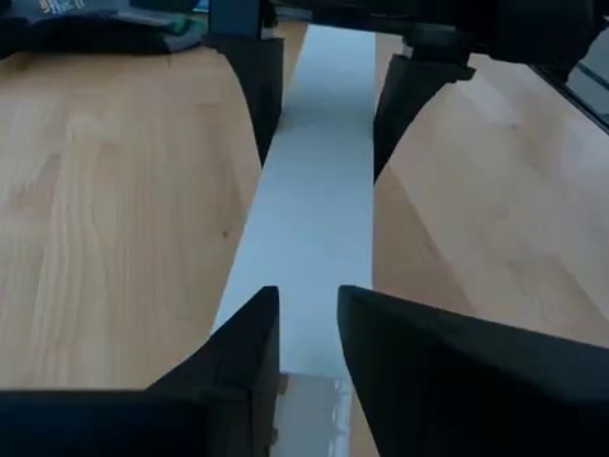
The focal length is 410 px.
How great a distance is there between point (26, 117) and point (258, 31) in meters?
0.257

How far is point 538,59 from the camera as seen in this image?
6.78 inches

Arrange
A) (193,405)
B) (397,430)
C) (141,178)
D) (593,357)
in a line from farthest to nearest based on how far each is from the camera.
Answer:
(141,178) → (397,430) → (593,357) → (193,405)

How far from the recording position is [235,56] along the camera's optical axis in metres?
0.190

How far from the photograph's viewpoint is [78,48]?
39.4 cm

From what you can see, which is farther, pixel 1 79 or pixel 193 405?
pixel 1 79

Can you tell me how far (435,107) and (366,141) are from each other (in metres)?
0.252

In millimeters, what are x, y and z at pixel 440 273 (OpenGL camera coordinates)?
(90, -30, -278)

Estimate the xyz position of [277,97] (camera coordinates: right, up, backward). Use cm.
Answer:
(-1.4, 6.7, -20.8)

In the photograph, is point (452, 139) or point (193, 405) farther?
point (452, 139)

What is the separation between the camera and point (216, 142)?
0.338 m

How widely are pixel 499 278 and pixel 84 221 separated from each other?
0.281 m

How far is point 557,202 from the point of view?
346mm

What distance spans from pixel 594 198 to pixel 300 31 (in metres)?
0.350

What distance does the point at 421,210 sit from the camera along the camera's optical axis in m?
0.317

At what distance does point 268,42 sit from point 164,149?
0.167m

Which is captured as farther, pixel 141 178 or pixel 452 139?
pixel 452 139

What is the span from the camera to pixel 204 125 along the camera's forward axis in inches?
13.84

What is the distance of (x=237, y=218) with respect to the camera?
0.286 m

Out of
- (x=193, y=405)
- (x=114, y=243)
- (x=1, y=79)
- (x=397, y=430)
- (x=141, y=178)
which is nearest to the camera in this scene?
(x=193, y=405)

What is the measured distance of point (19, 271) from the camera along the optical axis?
23.4cm

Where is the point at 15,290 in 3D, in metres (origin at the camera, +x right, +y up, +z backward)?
(-0.168, -0.036, -0.226)

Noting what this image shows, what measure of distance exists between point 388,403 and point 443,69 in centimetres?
15.4
